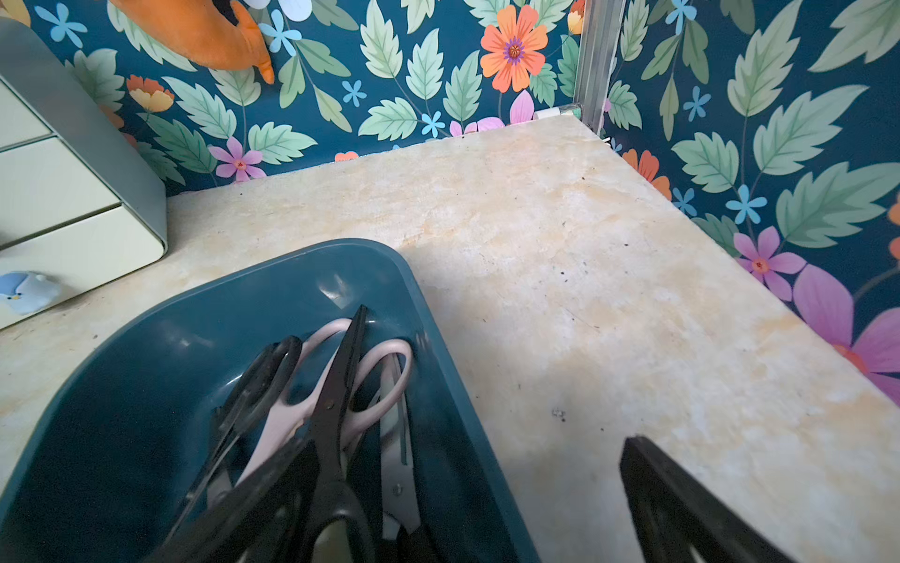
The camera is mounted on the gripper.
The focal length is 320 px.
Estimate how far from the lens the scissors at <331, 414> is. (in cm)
15.2

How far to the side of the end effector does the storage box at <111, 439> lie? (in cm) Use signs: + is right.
-16.6

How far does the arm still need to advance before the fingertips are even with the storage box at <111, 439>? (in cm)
3.6

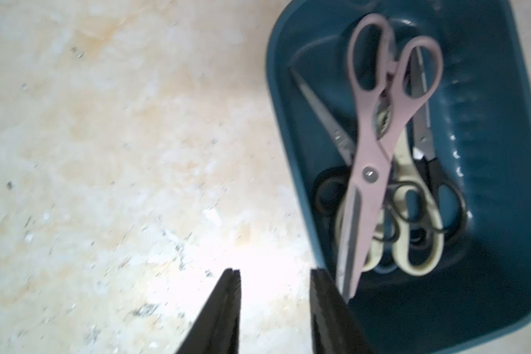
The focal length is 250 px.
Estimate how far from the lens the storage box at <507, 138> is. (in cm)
18.2

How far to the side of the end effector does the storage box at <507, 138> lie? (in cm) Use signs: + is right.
17.1

